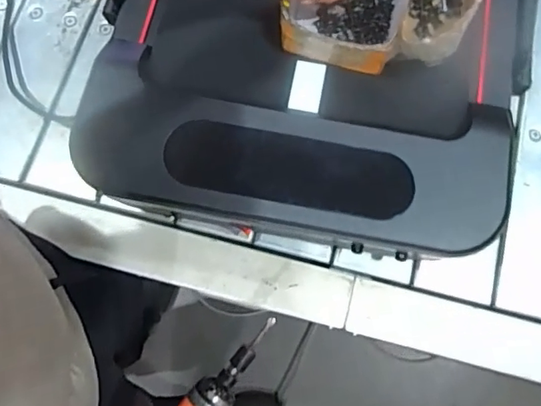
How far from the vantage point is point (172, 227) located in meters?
0.697

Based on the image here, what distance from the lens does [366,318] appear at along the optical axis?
655 millimetres

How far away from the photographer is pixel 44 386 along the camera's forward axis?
41.2cm

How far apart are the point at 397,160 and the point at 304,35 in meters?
0.173

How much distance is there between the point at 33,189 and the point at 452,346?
555 mm

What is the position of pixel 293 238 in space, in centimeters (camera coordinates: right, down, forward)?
(3.1, 4.1, 67.8)

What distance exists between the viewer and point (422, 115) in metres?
0.611

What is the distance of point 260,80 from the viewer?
2.053 feet

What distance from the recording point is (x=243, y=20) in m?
0.648

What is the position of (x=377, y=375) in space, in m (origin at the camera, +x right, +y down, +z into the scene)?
(0.281, 0.432, 1.426)

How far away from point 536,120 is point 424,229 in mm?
270

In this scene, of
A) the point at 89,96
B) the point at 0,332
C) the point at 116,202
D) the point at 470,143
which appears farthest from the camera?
the point at 116,202

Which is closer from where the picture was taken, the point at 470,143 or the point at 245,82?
the point at 470,143

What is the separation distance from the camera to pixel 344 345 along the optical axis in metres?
1.449

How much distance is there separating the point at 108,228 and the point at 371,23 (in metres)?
0.417

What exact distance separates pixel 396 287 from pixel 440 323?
6.6cm

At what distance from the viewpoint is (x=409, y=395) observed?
1.400 metres

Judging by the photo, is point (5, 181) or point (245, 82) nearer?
point (245, 82)

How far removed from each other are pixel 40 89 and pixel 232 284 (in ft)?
1.207

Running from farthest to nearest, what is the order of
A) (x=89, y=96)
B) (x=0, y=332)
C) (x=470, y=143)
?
(x=89, y=96), (x=470, y=143), (x=0, y=332)

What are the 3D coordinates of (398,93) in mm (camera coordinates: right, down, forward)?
(157, -135, 626)

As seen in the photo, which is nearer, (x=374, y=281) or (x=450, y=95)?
(x=450, y=95)

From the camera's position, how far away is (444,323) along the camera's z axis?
64.7 cm
